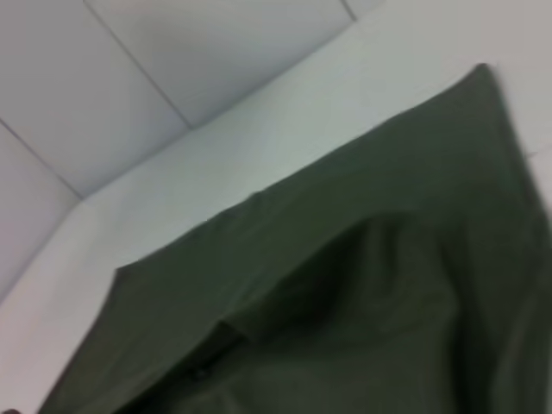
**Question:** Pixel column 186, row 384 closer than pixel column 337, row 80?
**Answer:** Yes.

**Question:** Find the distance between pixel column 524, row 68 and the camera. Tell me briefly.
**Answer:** About 46.7 cm from the camera.

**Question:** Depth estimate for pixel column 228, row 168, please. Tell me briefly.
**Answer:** 77.4 cm from the camera.

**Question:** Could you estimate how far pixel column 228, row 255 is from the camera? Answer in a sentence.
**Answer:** It's about 55.7 cm away.

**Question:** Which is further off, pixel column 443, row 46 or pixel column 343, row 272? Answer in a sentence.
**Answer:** That's pixel column 443, row 46.

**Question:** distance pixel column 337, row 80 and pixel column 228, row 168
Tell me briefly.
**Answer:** Just about 20.4 cm.

